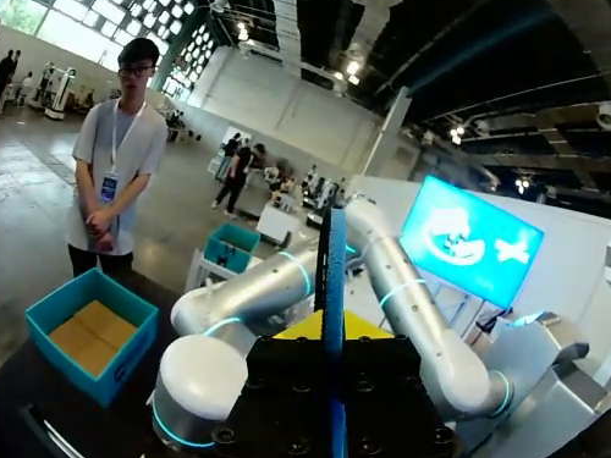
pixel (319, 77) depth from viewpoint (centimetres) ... 747.6
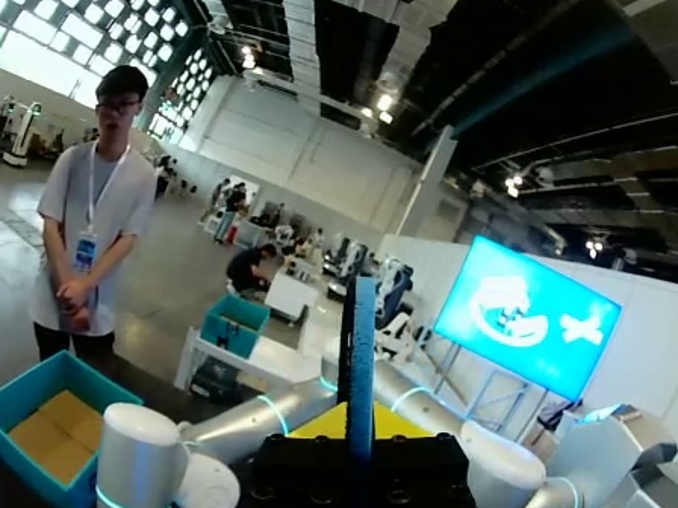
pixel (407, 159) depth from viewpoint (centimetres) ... 820.0
